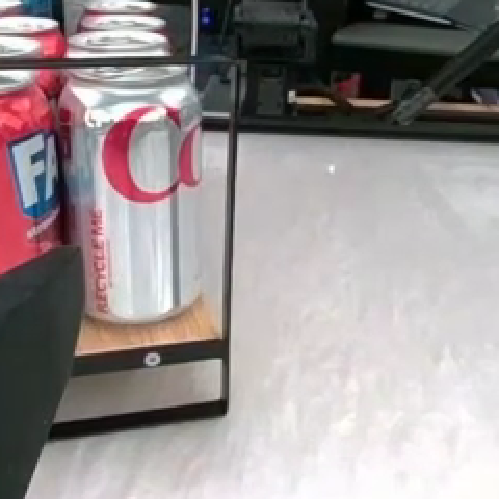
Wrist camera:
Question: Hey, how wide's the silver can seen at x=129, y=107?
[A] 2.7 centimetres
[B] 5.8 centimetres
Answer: [B]

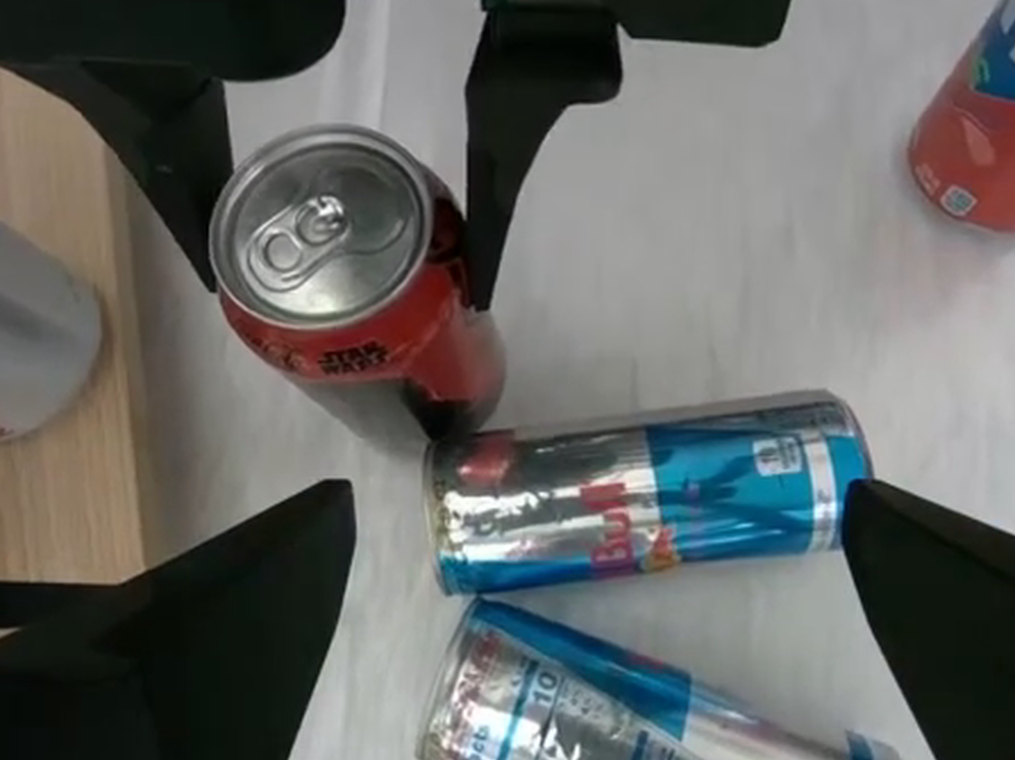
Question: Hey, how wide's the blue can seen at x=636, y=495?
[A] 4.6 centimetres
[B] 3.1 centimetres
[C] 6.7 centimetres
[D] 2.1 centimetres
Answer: [A]

